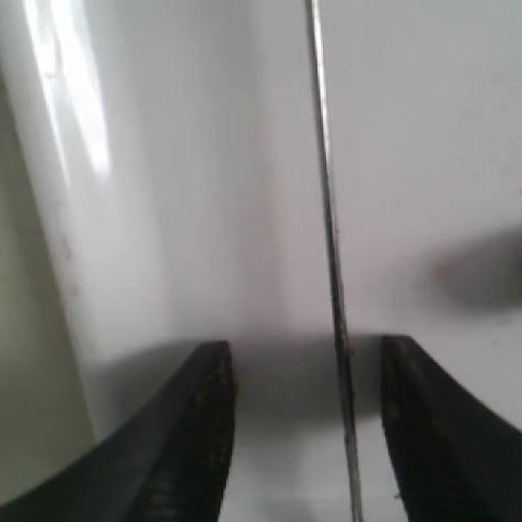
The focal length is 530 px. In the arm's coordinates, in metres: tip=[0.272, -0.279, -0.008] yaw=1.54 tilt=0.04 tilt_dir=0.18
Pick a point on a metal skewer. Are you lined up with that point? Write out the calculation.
Metal skewer: pixel (342, 347)
Where the gripper would land: (305, 372)
Gap right in the image ≈ 0.009 m
Gap up in the image ≈ 0.006 m
Image right, in the arm's axes = (cos(yaw), sin(yaw)) = (cos(1.54), sin(1.54)) = (0.031, 1.000)
Image up, in the arm's axes = (-sin(yaw), cos(yaw)) = (-1.000, 0.031)
Move = gap right · image right + gap up · image up = 0.009 · (0.031, 1.000) + 0.006 · (-1.000, 0.031) = (-0.006, 0.009) m
Target = tip + move = (0.272, -0.279) + (-0.006, 0.009) = (0.266, -0.270) m
Distance to move = √((-0.006)² + 0.009²) = 0.011 m
Lined up (within 0.02 m)? 0.011 < 0.02, so yes
